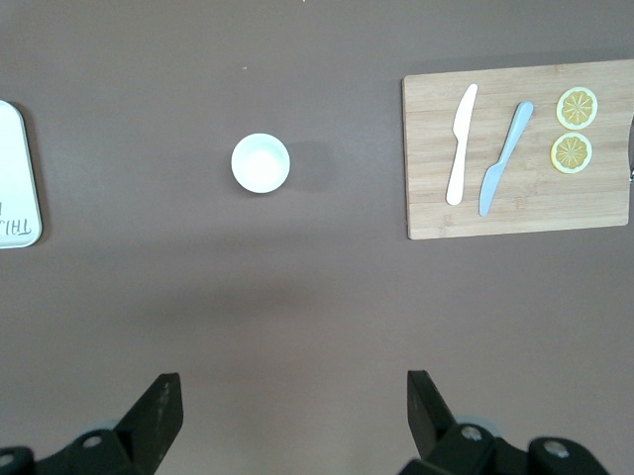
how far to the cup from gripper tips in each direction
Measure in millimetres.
left 69, up 124, forward 406

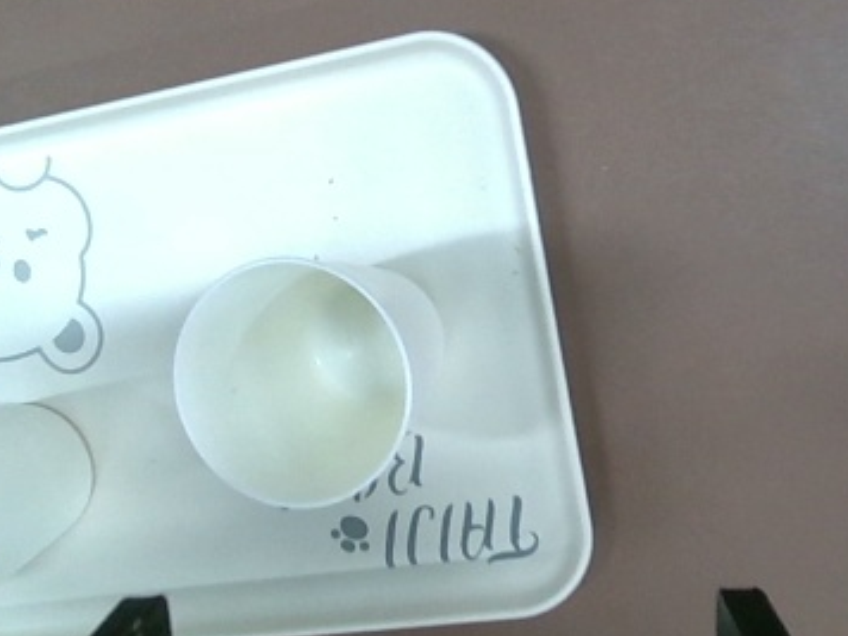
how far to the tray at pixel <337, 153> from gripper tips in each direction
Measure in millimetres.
left 52, up 83, forward 200

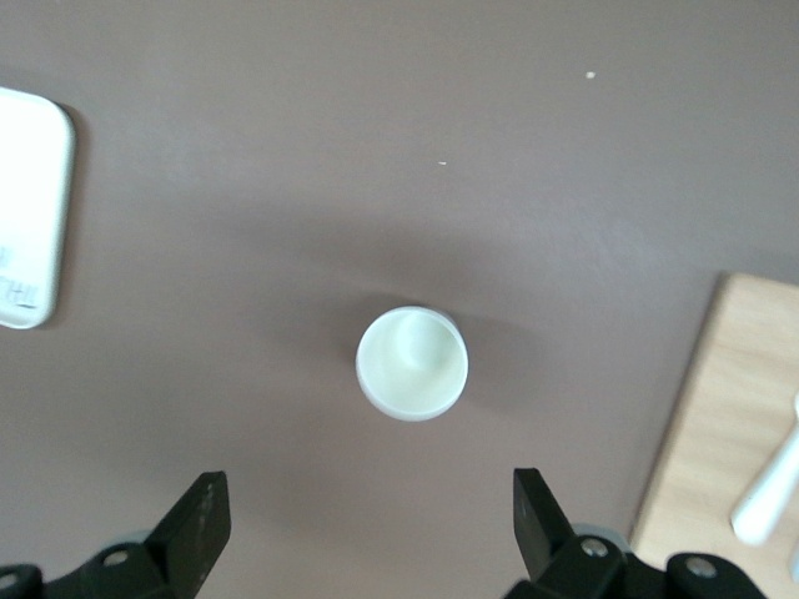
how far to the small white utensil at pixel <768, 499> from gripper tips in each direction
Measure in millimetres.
right 284, down 109, forward 178

